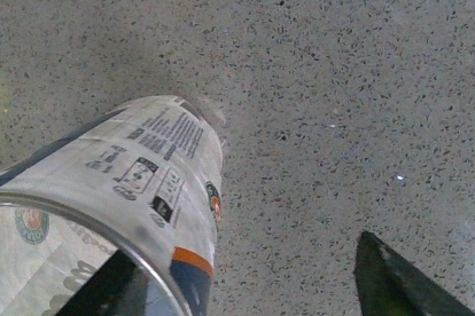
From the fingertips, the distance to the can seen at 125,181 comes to 1.3 inches.
